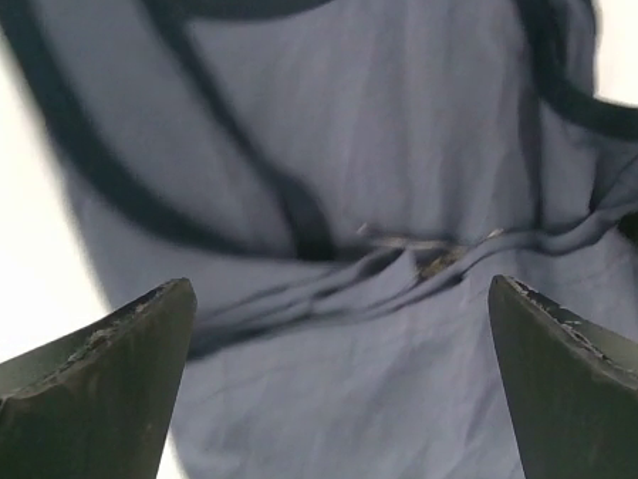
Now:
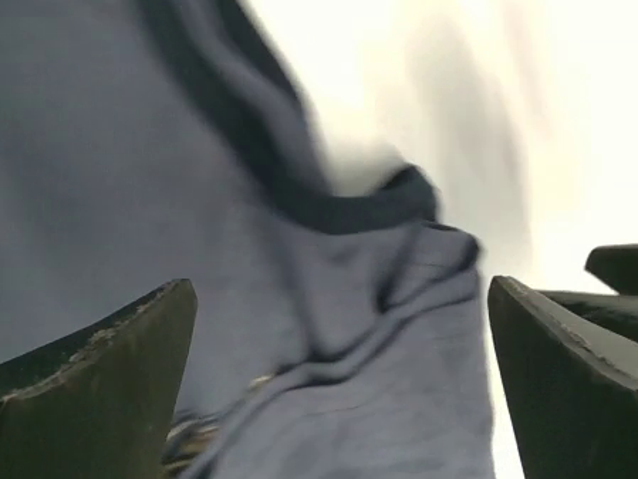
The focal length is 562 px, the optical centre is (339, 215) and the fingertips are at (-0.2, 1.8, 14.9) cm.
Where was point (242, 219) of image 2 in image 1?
[522, 90]
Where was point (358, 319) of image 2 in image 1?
[577, 205]
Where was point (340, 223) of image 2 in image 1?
[589, 118]
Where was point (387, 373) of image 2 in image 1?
[590, 263]
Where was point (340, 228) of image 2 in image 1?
[588, 122]
